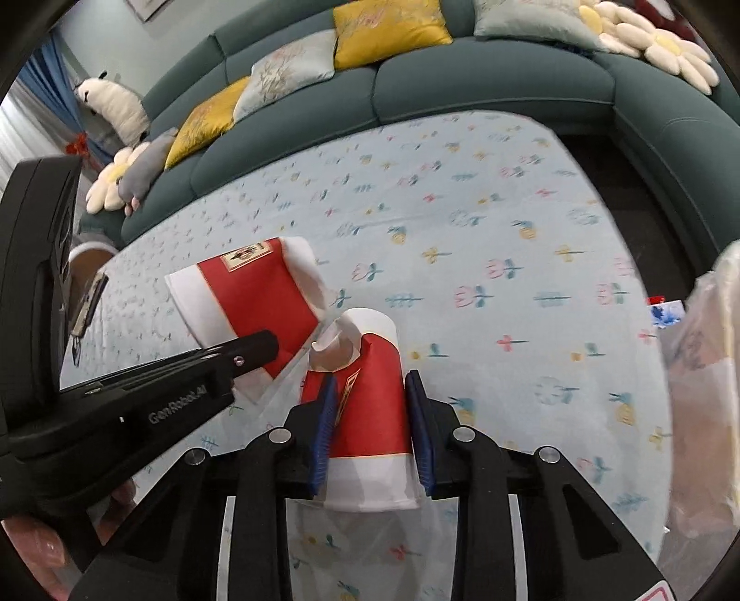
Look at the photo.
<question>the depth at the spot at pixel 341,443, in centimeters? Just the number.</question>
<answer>9.0</answer>
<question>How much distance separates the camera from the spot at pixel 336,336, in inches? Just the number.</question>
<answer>4.9</answer>
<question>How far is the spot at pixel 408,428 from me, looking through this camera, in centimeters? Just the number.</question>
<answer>9.3</answer>
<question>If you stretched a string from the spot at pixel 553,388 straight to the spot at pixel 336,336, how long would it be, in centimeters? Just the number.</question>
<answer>11.7</answer>
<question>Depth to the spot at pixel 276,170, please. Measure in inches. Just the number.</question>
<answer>14.1</answer>
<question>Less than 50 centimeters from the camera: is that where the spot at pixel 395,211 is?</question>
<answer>yes</answer>
